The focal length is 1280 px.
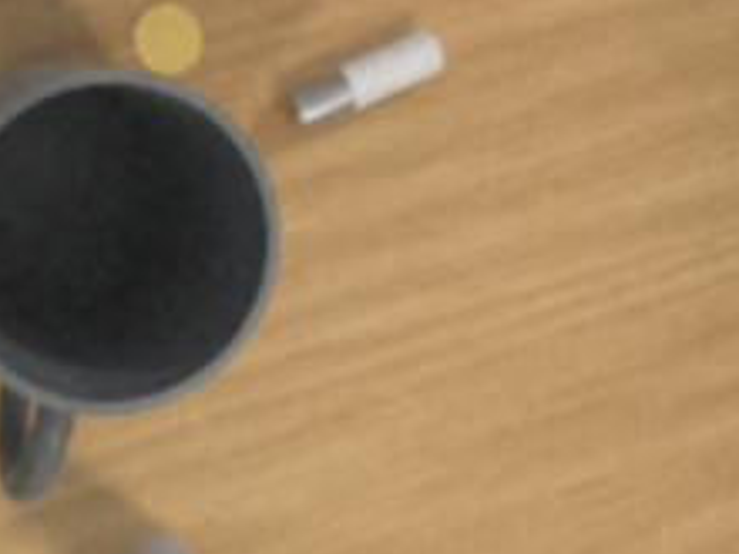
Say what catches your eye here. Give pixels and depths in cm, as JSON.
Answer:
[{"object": "mug", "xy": [92, 246], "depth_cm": 38.5}, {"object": "coin", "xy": [166, 38], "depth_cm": 38.5}, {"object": "battery", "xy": [364, 82], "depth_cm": 39.8}]

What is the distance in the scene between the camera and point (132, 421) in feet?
1.324

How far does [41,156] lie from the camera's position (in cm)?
37.5

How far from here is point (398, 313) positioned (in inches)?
16.98

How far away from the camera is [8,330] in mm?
332

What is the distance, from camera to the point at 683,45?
17.83 inches

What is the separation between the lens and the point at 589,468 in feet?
1.538
